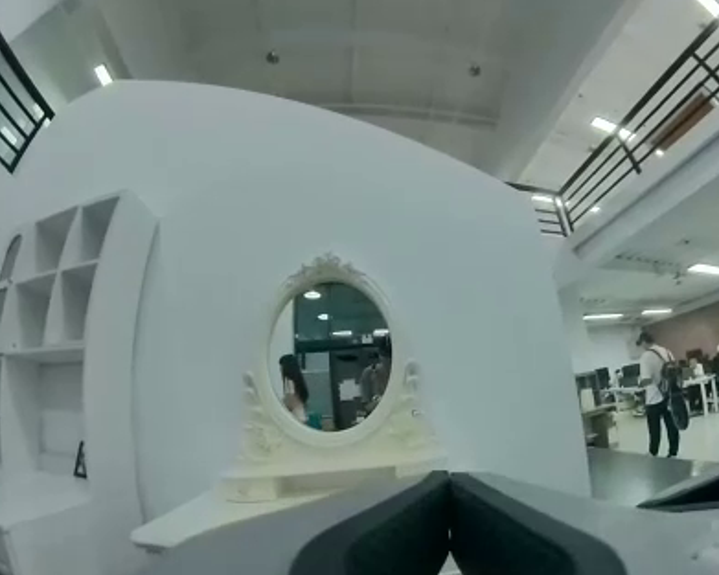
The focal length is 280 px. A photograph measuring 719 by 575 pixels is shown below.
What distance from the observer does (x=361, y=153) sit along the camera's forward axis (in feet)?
4.590

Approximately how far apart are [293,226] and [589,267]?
12.302 feet

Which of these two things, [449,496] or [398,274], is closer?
[449,496]

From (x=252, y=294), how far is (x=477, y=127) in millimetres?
5671

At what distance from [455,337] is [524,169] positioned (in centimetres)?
506.0

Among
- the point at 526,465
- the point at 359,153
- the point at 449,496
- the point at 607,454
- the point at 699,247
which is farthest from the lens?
the point at 699,247

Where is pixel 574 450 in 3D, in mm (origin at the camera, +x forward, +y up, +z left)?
(802, -690, -882)

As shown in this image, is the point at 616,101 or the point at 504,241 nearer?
the point at 504,241

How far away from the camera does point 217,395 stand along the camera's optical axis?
3.162ft

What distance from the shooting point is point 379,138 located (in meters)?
1.452

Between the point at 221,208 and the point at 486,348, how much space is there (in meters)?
1.292

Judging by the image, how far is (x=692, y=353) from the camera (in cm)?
276.6

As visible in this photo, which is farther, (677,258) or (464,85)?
(464,85)

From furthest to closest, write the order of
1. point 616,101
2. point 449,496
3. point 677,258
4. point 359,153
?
1. point 616,101
2. point 677,258
3. point 359,153
4. point 449,496

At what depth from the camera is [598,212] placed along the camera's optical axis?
263.7 cm

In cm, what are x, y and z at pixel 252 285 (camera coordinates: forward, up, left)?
(112.0, 1.3, 41.4)

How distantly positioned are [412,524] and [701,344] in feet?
22.525

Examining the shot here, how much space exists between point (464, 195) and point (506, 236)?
0.293m

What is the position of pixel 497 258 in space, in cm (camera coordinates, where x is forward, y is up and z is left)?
(117.2, 15.3, -61.6)

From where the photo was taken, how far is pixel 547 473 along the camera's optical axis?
0.774 metres

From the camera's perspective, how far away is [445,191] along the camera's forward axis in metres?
1.314

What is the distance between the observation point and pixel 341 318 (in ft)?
3.567

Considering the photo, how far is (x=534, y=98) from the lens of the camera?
370.7 cm
